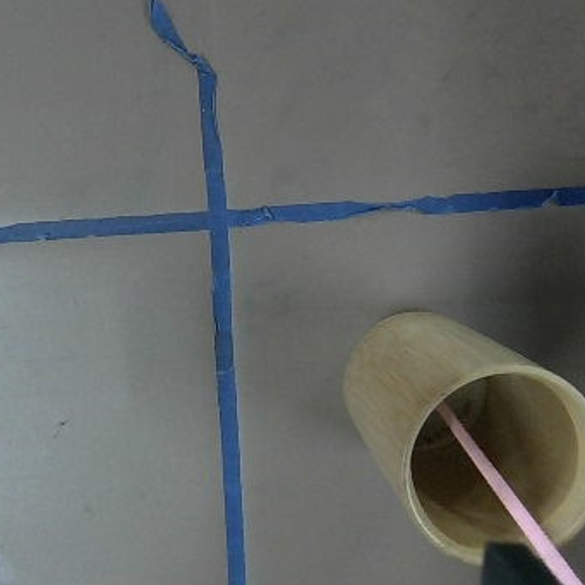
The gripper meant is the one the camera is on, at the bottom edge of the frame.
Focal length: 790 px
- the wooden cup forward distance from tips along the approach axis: 20.1 centimeters
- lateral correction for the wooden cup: Right
